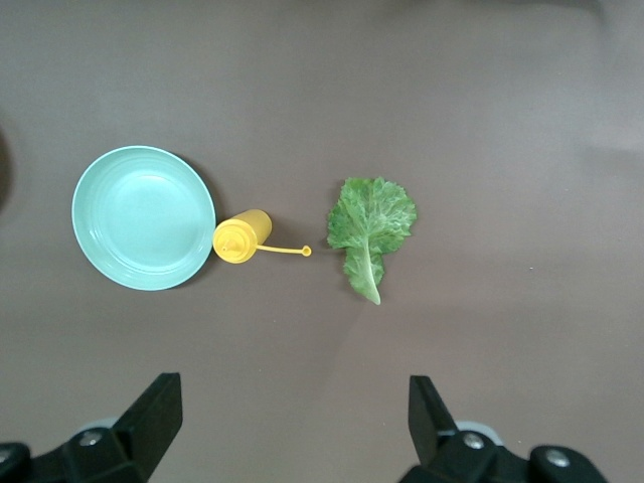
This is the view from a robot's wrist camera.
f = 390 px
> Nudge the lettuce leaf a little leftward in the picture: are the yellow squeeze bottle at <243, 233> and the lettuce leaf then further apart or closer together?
closer together
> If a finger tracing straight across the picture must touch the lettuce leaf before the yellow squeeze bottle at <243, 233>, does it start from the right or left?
right
